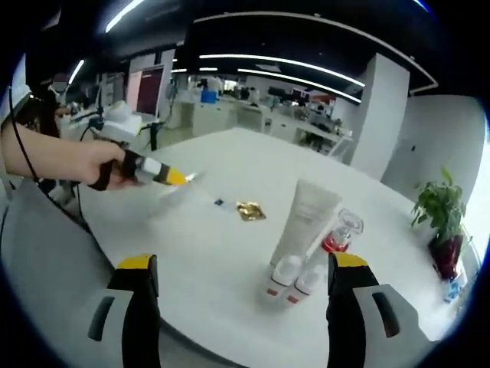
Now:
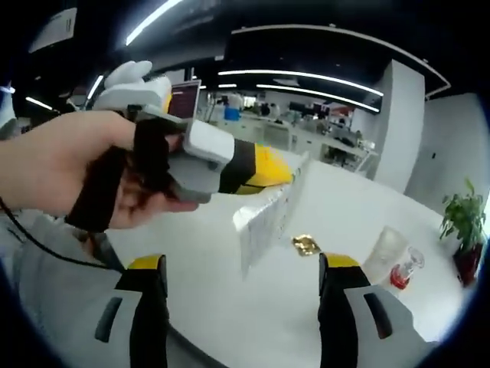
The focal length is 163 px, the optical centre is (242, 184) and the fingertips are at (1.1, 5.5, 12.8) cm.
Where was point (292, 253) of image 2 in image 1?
[235, 218]
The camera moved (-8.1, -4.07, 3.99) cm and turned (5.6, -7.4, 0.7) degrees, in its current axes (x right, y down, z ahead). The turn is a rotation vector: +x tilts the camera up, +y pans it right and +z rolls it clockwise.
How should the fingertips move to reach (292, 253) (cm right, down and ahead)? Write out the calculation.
Same point in image 1: (235, 218)
Lens distortion: too large to triangulate
Depth ≈ 33.2 cm
Right of the camera ≈ 11.3 cm
Down from the camera ≈ 15.5 cm
Offset = (right, down, depth) - fingertips = (11.3, 15.5, 33.2) - (1.1, 5.5, 12.8) = (10.2, 10.0, 20.4) cm
If I closed now, would that point be between the fingertips? no
